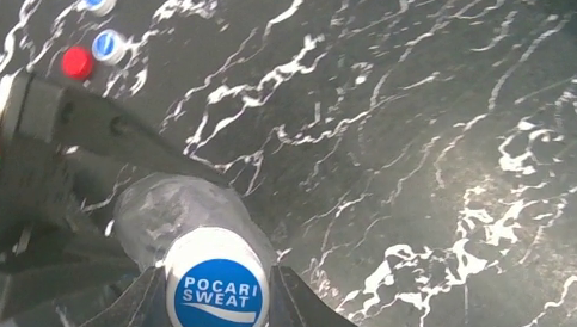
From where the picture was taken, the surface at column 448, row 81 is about 43.8 cm away.
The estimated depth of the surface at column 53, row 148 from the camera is 20.9 cm.
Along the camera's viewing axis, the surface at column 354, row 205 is 44.5 cm out.
